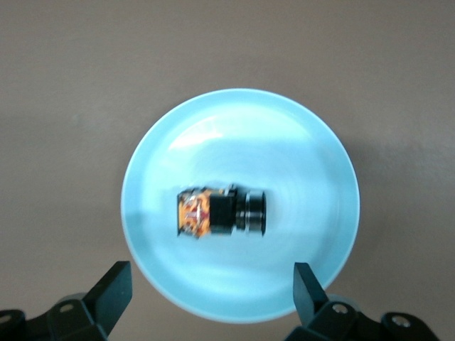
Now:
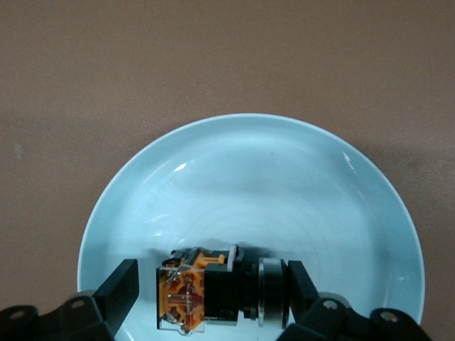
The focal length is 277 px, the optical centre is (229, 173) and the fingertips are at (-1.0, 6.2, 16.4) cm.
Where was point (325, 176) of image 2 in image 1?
[297, 135]
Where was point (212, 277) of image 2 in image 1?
[214, 200]
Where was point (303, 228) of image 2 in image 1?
[279, 172]
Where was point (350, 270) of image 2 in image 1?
[312, 200]
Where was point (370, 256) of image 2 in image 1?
[327, 190]
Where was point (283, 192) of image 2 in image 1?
[266, 147]
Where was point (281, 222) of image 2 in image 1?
[263, 168]
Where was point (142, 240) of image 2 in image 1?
[166, 177]
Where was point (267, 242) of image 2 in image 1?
[254, 182]
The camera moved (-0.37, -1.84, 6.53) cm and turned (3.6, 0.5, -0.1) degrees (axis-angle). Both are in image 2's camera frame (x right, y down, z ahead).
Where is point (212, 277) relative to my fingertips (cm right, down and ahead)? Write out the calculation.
Match in image 1: (214, 200)
Lens distortion: small
Corrected for the turn = (214, 200) rotated by (-3.6, -0.5, 0.1) degrees = (211, 218)
Disparity in y = 218 - 277 = -59 px
Pixels from centre = 218 - 173 = 45 px
Depth = (focal length · move down - pixels from centre · move ahead) / disparity = (277 · (-1.84) - 45 · 6.53) / (-59) = (-509.68 - 293.85) / (-59) = -803.53 / (-59) = 13.6 cm
Right of the camera = (x - centre x) · depth / focal length = (212 - 229) · 13.6 / 277 = -0.8 cm
Down from the camera = (y - centre y) · depth / focal length = (277 - 173) · 13.6 / 277 = 5.1 cm
From the fingertips = (right, down, depth) - fingertips = (-0.8, 5.1, 13.6) - (-1.0, 6.2, 16.4) = (0.2, -1.1, -2.8) cm
Between the fingers? maybe
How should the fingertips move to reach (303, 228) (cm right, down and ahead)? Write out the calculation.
Match in image 1: (279, 172)
Lens distortion: small
Corrected for the turn = (279, 172) rotated by (-3.6, -0.5, 0.1) degrees = (277, 189)
Disparity in y = 189 - 228 = -39 px
Pixels from centre = 189 - 173 = 16 px
Depth = (focal length · move down - pixels from centre · move ahead) / disparity = (277 · (-1.84) - 16 · 6.53) / (-39) = (-509.68 - 104.48) / (-39) = -614.16 / (-39) = 15.7 cm
Right of the camera = (x - centre x) · depth / focal length = (303 - 229) · 15.7 / 277 = 4.2 cm
Down from the camera = (y - centre y) · depth / focal length = (228 - 173) · 15.7 / 277 = 3.1 cm
From the fingertips = (right, down, depth) - fingertips = (4.2, 3.1, 15.7) - (-1.0, 6.2, 16.4) = (5.2, -3.1, -0.7) cm
Between the fingers? no
